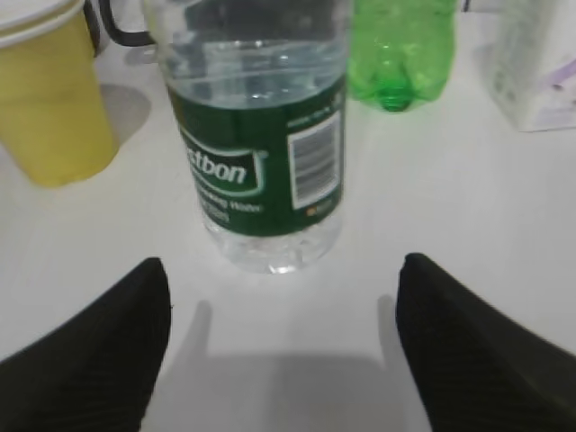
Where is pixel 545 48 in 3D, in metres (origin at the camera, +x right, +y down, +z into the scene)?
(0.119, -0.070, 0.206)

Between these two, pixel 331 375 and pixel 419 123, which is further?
pixel 419 123

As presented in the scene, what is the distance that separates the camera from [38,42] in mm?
176

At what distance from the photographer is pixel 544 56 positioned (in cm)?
20.9

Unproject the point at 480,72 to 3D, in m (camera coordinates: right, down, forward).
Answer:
(0.119, -0.080, 0.279)

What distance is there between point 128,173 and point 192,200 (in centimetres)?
4.2

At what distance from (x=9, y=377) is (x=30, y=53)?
150 millimetres

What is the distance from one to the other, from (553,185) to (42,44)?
0.23 meters

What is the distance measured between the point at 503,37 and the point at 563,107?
50 millimetres

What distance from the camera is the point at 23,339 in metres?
0.17

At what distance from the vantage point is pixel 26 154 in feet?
0.69

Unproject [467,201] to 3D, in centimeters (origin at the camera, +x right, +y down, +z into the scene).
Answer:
(8.1, 0.1, 20.3)

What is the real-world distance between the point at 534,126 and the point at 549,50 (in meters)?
0.04

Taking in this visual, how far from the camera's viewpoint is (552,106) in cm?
22.5

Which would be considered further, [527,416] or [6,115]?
[6,115]

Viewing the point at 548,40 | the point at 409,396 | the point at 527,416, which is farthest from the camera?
the point at 548,40

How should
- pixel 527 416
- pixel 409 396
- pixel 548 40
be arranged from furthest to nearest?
pixel 548 40 → pixel 409 396 → pixel 527 416

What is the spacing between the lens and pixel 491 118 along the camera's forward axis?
24.7 cm

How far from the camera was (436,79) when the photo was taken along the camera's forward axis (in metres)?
0.25

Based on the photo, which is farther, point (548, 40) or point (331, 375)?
point (548, 40)

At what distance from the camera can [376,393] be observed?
0.14m

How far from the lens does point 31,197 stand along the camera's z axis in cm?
22.3

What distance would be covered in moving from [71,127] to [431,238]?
172 mm
